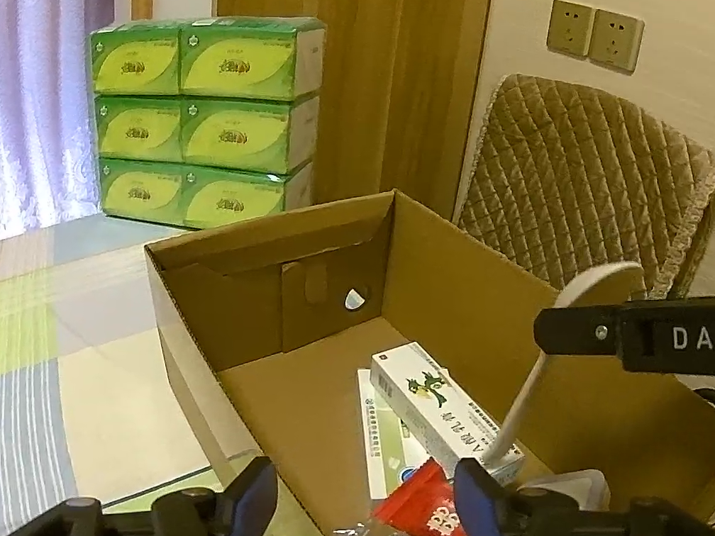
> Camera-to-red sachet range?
around 250 millimeters
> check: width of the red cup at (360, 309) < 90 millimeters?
I can't spot any red cup.
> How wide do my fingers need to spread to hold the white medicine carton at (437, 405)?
around 44 millimeters
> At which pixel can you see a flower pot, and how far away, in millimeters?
The camera can't see the flower pot from here.
